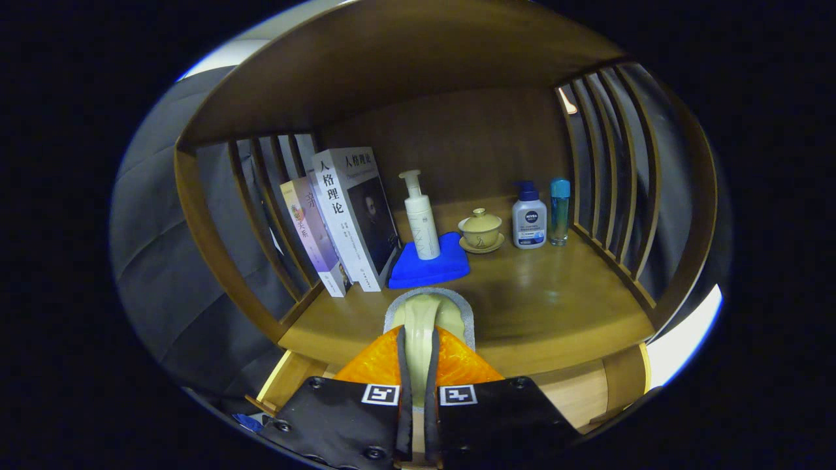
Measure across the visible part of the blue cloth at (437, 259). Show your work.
Real size ≈ 12.6 cm
Opposite edges: (392, 271), (465, 252)
Size in pixels = √((465 - 392)² + (271 - 252)²) = 75 px
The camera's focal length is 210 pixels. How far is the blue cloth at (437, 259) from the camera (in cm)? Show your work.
Depth = focal length · real size / size in pixels = 210 · 12.6 / 75 = 35.3 cm
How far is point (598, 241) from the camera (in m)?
0.283
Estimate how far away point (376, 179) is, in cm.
38.8
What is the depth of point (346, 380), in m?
0.073
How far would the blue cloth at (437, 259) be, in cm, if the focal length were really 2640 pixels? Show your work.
Depth = focal length · real size / size in pixels = 2640 · 12.6 / 75 = 443.5 cm
